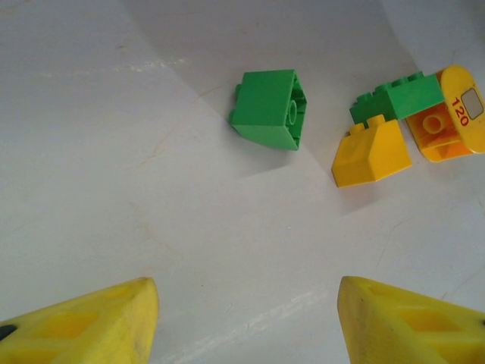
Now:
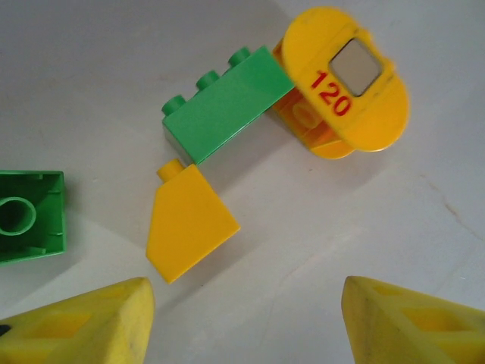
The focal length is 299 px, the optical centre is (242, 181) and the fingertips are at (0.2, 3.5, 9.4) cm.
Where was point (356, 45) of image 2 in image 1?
[473, 92]
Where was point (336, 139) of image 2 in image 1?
[453, 140]
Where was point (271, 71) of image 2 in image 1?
[434, 88]
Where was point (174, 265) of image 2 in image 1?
[380, 169]
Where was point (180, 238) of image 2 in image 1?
[385, 156]
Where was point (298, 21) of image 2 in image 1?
[450, 68]
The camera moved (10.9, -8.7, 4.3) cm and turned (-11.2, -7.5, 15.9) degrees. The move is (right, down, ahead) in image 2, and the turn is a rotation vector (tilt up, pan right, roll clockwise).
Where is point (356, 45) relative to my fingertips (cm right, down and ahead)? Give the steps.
Match in image 1: (473, 92)
Lens distortion: small
Corrected for the turn = (473, 92) rotated by (11.2, 7.5, -15.9) degrees = (523, -76)
Shift in x = 523 - 356 = 167 px
Pixels from centre = 523 - 242 = 281 px
Depth = (focal length × move right - pixels from centre × move ahead) / shift = (299 × 10.9 - 281 × 4.3) / 167 = (3259.1 - 1208.3) / 167 = 2050.8 / 167 = 12.3 cm
Right of the camera = (x - centre x) × depth / focal length = (356 - 242) × 12.3 / 299 = 4.7 cm
Down from the camera = (y - centre y) × depth / focal length = (45 - 181) × 12.3 / 299 = -5.6 cm
Offset = (right, down, depth) - fingertips = (4.7, -5.6, 12.3) - (0.2, 3.5, 9.4) = (4.5, -9.1, 2.9) cm
Between the fingers? no
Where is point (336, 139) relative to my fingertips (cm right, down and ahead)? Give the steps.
Match in image 1: (453, 140)
Lens distortion: small
Corrected for the turn = (453, 140) rotated by (11.2, 7.5, -15.9) degrees = (504, -5)
Shift in x = 504 - 336 = 168 px
Pixels from centre = 504 - 242 = 262 px
Depth = (focal length × move right - pixels from centre × move ahead) / shift = (299 × 10.9 - 262 × 4.3) / 168 = (3259.1 - 1126.6) / 168 = 2132.5 / 168 = 12.7 cm
Right of the camera = (x - centre x) × depth / focal length = (336 - 242) × 12.7 / 299 = 4.0 cm
Down from the camera = (y - centre y) × depth / focal length = (139 - 181) × 12.7 / 299 = -1.8 cm
Offset = (right, down, depth) - fingertips = (4.0, -1.8, 12.7) - (0.2, 3.5, 9.4) = (3.8, -5.3, 3.3) cm
Between the fingers? no
